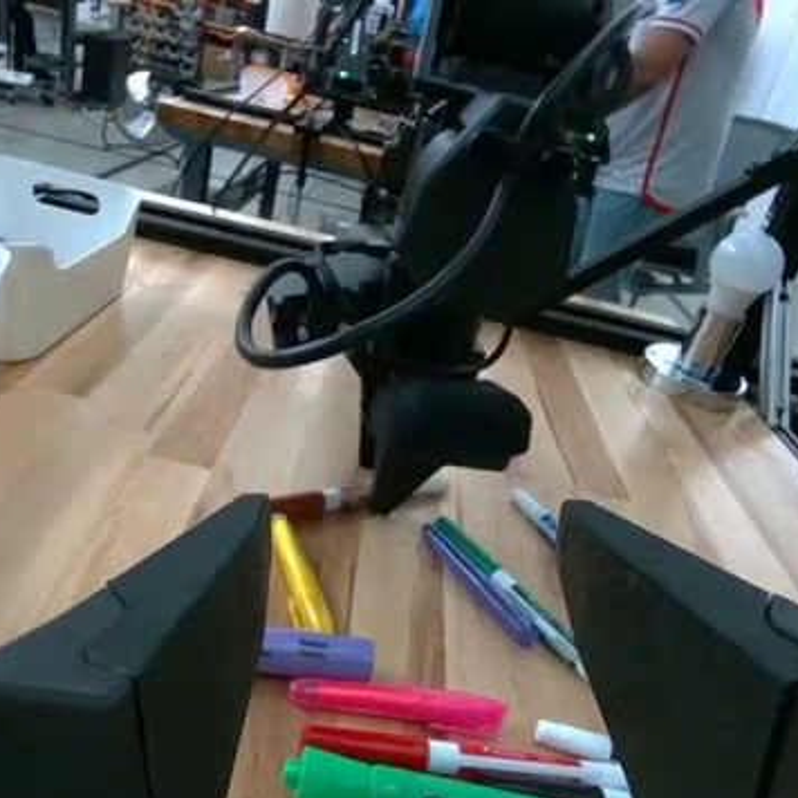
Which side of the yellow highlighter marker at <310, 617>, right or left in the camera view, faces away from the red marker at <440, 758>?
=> Left.
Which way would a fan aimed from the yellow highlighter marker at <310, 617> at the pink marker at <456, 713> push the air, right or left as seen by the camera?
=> Right.
